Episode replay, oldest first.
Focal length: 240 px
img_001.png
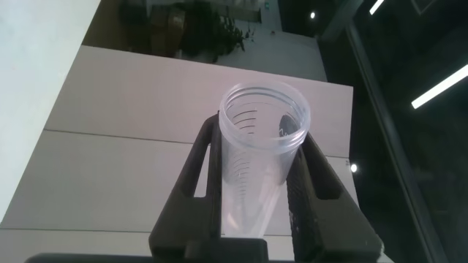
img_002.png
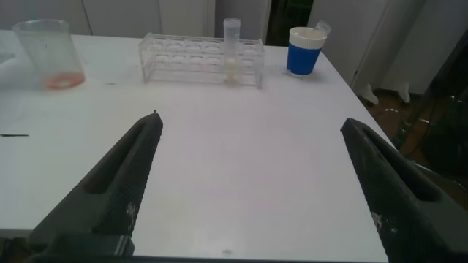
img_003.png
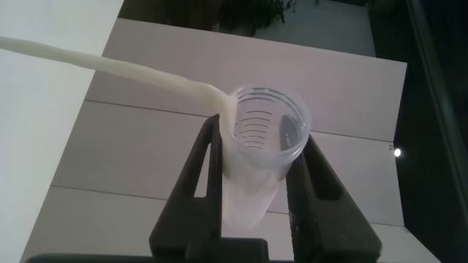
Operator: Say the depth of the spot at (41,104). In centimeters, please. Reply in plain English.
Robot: The spot at (41,104) appears at a camera distance of 24.3 cm.
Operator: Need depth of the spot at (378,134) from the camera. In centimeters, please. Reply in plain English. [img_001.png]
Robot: The camera sees the spot at (378,134) at a depth of 293.4 cm.
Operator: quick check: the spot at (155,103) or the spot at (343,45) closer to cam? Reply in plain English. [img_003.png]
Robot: Between the spot at (155,103) and the spot at (343,45), the lens is nearest to the spot at (155,103).
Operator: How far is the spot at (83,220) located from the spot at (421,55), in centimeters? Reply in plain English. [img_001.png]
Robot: Going straight from the spot at (83,220) to the spot at (421,55) covers 362.9 cm.
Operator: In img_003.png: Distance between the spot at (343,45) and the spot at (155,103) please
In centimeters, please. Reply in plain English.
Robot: The real-world distance between the spot at (343,45) and the spot at (155,103) is approximately 312.7 cm.
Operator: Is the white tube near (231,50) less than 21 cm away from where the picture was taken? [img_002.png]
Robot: no
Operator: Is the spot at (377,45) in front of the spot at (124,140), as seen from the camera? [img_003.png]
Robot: no
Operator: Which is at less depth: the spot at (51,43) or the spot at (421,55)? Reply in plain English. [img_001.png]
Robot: Looking at the spot at (51,43) and the spot at (421,55), the camera sits closer to the spot at (51,43).
